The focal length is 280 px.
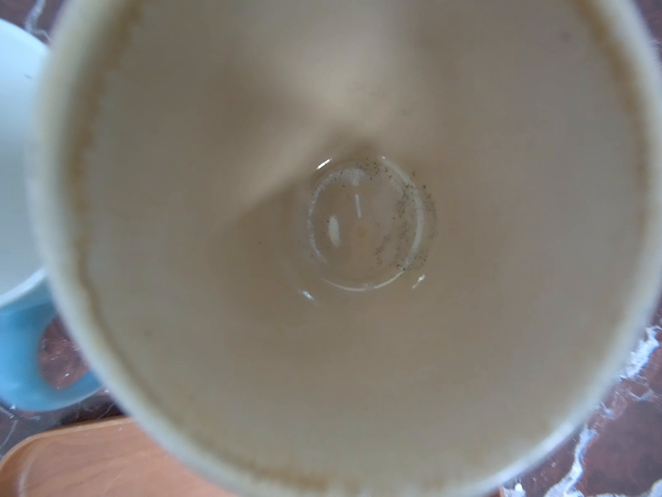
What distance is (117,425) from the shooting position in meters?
0.19

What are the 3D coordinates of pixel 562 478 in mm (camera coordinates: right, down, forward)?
(162, 150, 181)

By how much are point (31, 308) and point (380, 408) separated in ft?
0.38

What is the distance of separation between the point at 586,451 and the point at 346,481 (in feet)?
0.82

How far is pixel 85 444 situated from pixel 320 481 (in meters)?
0.24

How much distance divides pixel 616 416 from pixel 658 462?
42 mm

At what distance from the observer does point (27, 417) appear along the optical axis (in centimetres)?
19.9

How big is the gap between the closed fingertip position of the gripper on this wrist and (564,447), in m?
0.20

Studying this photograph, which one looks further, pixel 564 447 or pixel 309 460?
pixel 564 447

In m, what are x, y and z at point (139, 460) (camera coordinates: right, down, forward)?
(-0.123, 0.128, 0.192)

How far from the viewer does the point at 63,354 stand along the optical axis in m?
0.20

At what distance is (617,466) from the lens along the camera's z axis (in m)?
0.18

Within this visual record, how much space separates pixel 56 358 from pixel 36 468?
0.06m

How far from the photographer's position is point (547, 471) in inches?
7.16

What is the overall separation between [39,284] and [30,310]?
1.8 centimetres

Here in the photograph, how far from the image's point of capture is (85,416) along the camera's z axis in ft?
0.65

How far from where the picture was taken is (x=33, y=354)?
0.324 feet

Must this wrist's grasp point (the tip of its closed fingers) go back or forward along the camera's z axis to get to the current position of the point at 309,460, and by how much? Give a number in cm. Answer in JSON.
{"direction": "back", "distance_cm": 5.1}

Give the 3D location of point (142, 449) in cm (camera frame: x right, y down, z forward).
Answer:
(-12.1, 12.2, 19.2)

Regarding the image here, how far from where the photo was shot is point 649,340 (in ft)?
0.60

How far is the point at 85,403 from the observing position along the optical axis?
0.650 ft
